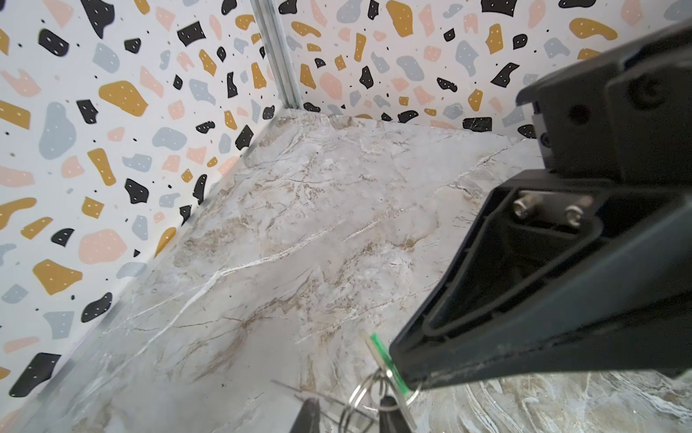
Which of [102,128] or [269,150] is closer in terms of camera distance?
[102,128]

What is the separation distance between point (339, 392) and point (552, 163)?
12.05 inches

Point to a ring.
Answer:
(344,423)

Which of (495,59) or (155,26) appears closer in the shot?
(155,26)

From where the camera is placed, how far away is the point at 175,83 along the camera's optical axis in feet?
1.688

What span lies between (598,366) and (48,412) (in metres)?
0.562

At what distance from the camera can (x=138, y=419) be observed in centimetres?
33.3

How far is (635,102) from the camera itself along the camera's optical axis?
0.239 feet

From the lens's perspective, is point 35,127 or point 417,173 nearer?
point 35,127

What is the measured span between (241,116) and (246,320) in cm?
42.9

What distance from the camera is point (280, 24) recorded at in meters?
0.669

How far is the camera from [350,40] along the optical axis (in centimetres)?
63.2

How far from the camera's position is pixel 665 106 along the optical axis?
6.7 cm

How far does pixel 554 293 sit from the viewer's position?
0.232ft

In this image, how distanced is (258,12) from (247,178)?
32.2 cm

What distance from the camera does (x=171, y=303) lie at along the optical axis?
430 mm

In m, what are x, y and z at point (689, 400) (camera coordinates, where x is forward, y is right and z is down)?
(0.274, 0.339, 0.169)

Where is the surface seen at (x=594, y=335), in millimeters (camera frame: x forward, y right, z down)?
(73, 63, 28)
